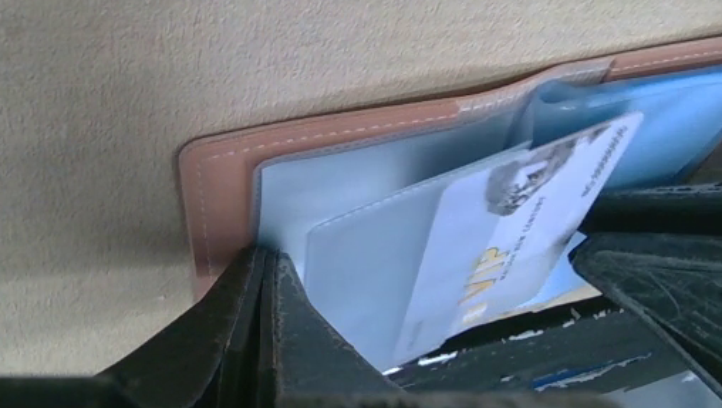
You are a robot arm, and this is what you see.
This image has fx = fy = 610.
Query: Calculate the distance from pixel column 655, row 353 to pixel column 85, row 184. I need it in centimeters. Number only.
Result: 35.9
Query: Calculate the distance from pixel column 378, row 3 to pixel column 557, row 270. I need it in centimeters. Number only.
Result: 12.7
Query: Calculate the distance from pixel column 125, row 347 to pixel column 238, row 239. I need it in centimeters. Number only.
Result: 5.2
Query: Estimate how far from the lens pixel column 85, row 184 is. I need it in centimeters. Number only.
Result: 11.1
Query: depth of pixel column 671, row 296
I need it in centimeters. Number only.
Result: 17.4
